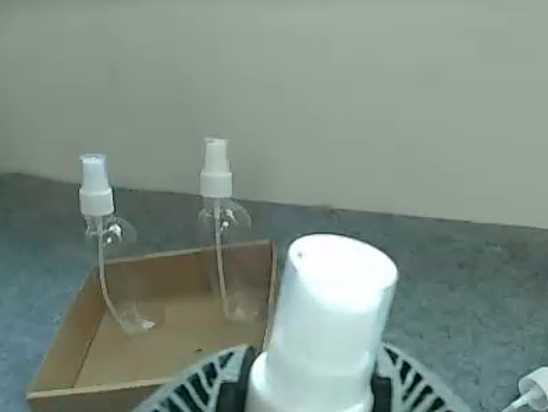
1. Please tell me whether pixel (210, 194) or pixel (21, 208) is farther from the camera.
pixel (21, 208)
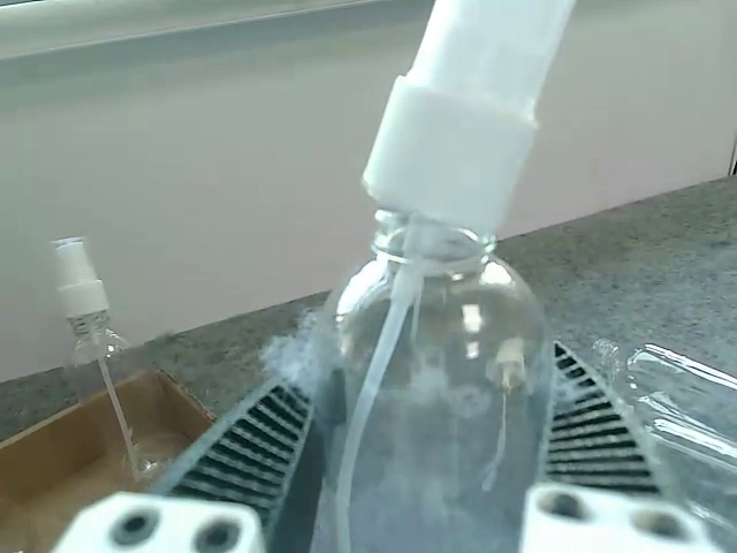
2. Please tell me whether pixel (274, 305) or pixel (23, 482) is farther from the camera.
pixel (274, 305)
